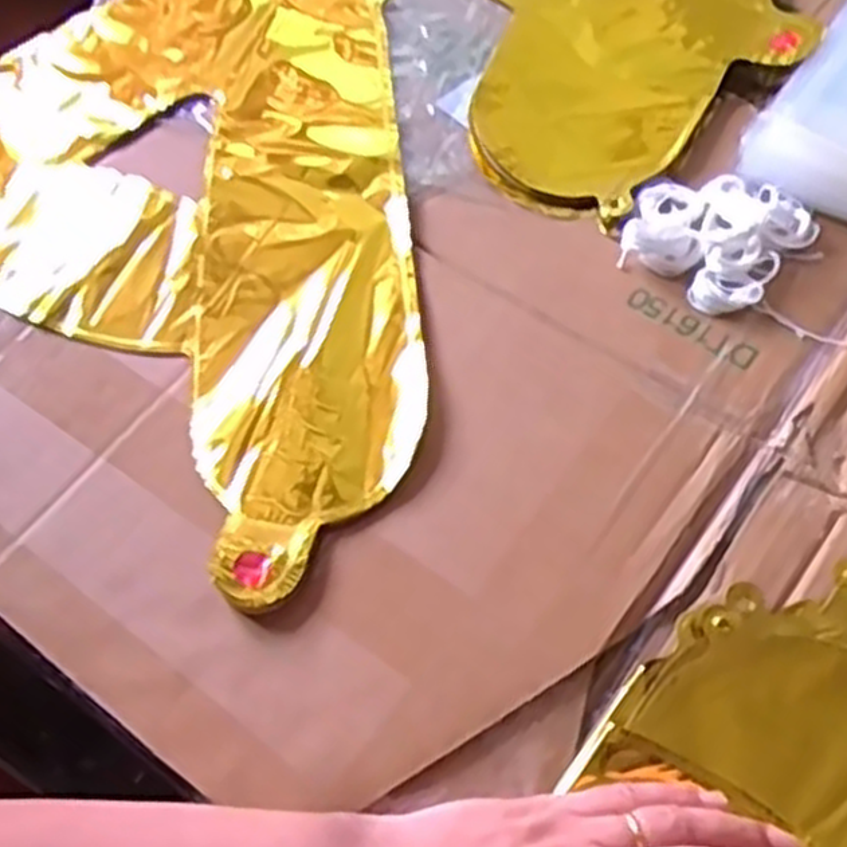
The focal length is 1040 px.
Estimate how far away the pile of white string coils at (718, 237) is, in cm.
49.0
